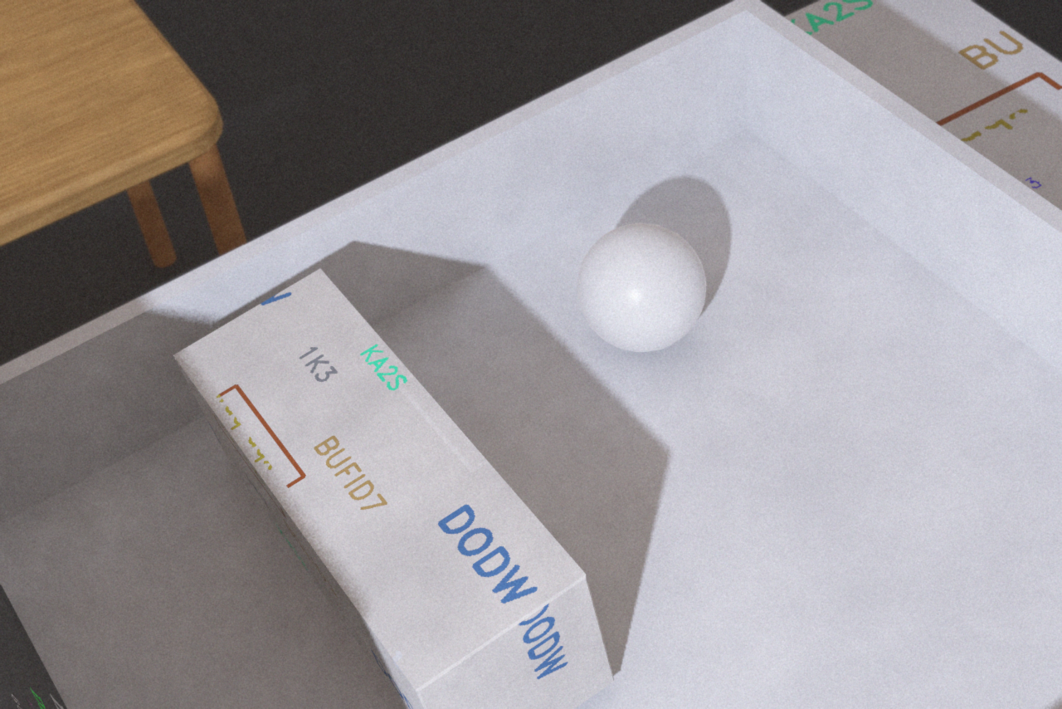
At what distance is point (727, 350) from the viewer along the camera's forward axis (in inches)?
28.69

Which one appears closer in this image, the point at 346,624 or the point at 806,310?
the point at 346,624

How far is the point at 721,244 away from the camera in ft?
2.544

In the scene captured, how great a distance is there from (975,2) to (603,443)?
5.440 feet

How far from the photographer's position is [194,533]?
2.262 ft

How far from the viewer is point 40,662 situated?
2.088 ft

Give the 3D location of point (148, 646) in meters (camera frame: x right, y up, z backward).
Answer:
(-0.152, -0.116, -0.653)

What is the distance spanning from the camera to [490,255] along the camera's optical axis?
30.67 inches

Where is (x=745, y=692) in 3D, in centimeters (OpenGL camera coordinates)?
(8.0, -12.6, -61.1)

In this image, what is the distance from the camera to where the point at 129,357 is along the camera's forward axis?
689 millimetres

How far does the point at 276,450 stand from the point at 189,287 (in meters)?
0.106

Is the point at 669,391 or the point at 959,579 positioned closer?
the point at 959,579

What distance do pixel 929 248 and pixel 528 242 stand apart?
18.8 centimetres

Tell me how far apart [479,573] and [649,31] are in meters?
1.726

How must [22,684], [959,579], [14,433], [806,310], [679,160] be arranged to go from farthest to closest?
1. [679,160]
2. [806,310]
3. [14,433]
4. [959,579]
5. [22,684]

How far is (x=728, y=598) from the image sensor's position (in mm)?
640

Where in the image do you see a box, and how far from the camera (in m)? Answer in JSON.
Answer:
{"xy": [396, 510], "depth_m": 0.589}

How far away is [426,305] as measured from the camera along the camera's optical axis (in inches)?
30.24
